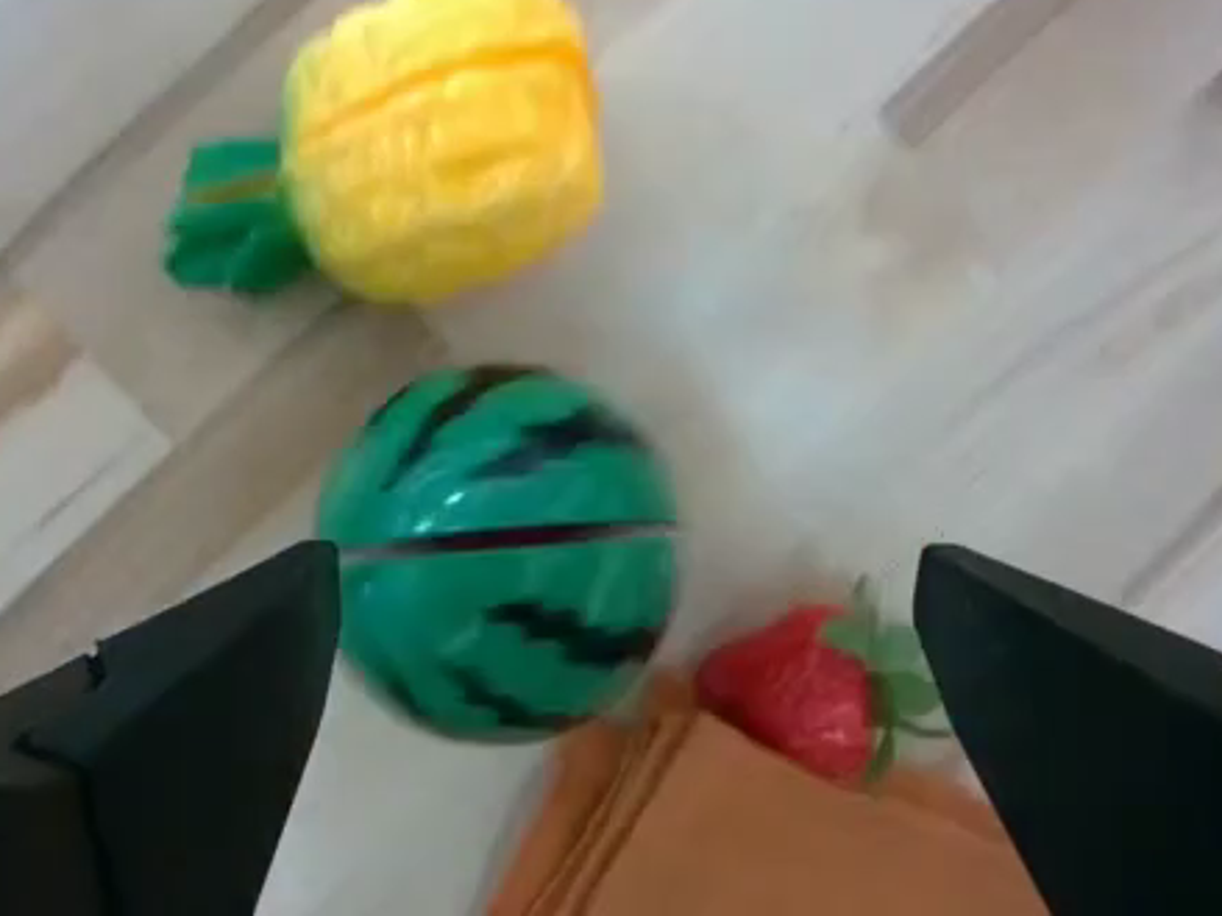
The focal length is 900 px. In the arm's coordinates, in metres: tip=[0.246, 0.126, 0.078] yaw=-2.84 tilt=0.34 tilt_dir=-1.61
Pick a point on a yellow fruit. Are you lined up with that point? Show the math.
Yellow fruit: at (441, 104)
Where the gripper would land: (598, 544)
Gap right in the image ≈ -0.023 m
Gap up in the image ≈ 0.065 m
Image right, in the arm's axes = (cos(yaw), sin(yaw)) = (cos(-2.84), sin(-2.84)) = (-0.955, -0.297)
Image up, in the arm's axes = (-sin(yaw), cos(yaw)) = (0.297, -0.955)
Move = gap right * image right + gap up * image up = -0.023 * (-0.955, -0.297) + 0.065 * (0.297, -0.955) = (0.041, -0.055) m
Goal = tip + move = (0.246, 0.126) + (0.041, -0.055) = (0.287, 0.071) m
Distance to move = sqrt(0.041^2 + (-0.055)^2) = 0.069 m
Lined up (within 0.02 m)? 0.069 >= 0.02, so no
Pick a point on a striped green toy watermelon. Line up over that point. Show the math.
Striped green toy watermelon: at (496, 499)
Where the gripper would land: (598, 544)
Gap right in the image ≈ -0.016 m
Gap up in the image ≈ 0.007 m
Image right, in the arm's axes = (cos(yaw), sin(yaw)) = (cos(-2.84), sin(-2.84)) = (-0.955, -0.297)
Image up, in the arm's axes = (-sin(yaw), cos(yaw)) = (0.297, -0.955)
Move = gap right * image right + gap up * image up = -0.016 * (-0.955, -0.297) + 0.007 * (0.297, -0.955) = (0.017, -0.002) m
Goal = tip + move = (0.246, 0.126) + (0.017, -0.002) = (0.263, 0.124) m
Distance to move = sqrt(0.017^2 + (-0.002)^2) = 0.017 m
Lined up before moving (within 0.02 m)? 0.017 < 0.02, so yes
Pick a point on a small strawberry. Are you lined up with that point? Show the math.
Small strawberry: at (816, 683)
Where the gripper would land: (598, 544)
Gap right in the image ≈ 0.046 m
Gap up in the image ≈ -0.032 m
Image right, in the arm's axes = (cos(yaw), sin(yaw)) = (cos(-2.84), sin(-2.84)) = (-0.955, -0.297)
Image up, in the arm's axes = (-sin(yaw), cos(yaw)) = (0.297, -0.955)
Move = gap right * image right + gap up * image up = 0.046 * (-0.955, -0.297) + (-0.032) * (0.297, -0.955) = (-0.053, 0.017) m
Goal = tip + move = (0.246, 0.126) + (-0.053, 0.017) = (0.193, 0.143) m
Distance to move = sqrt((-0.053)^2 + 0.017^2) = 0.056 m
Lined up (within 0.02 m)? 0.056 >= 0.02, so no
